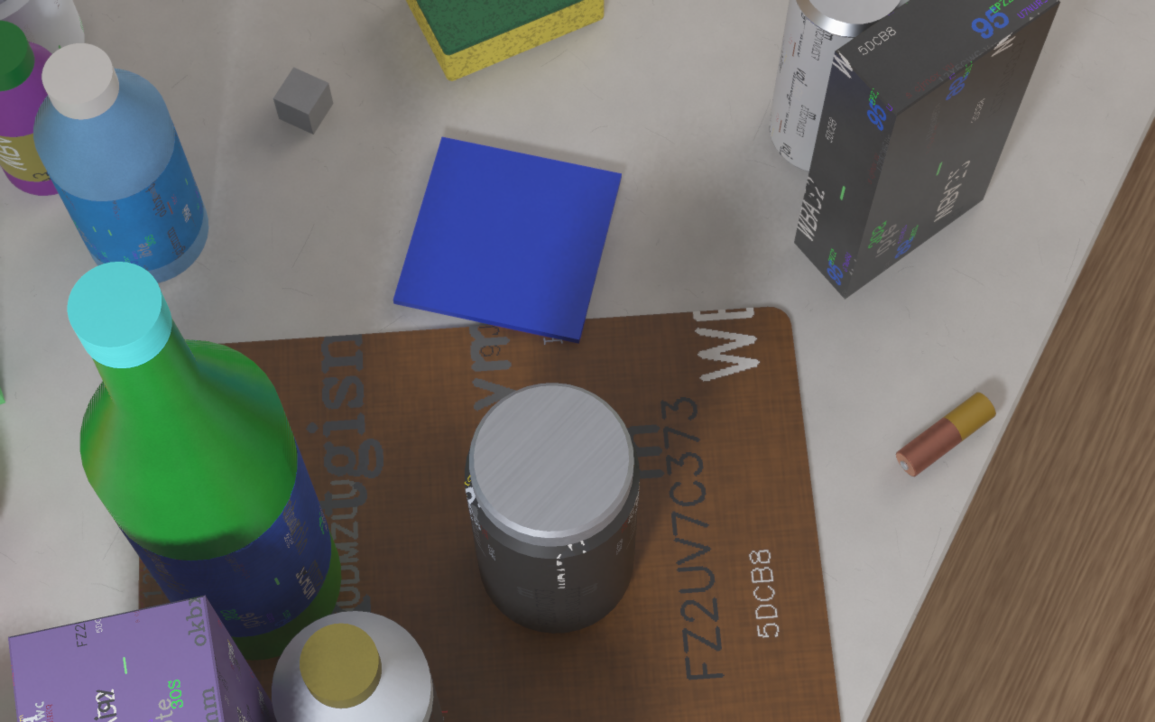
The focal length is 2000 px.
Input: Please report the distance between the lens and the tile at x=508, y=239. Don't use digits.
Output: nine hundred seventy-three millimetres
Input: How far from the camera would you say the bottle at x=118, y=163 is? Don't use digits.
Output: eight hundred seventy-five millimetres
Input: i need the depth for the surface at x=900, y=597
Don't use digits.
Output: nine hundred ten millimetres
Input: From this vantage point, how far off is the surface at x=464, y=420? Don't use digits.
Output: nine hundred forty-two millimetres
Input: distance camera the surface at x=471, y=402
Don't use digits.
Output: nine hundred forty-five millimetres
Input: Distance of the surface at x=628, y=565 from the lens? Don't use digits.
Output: eight hundred sixty-nine millimetres
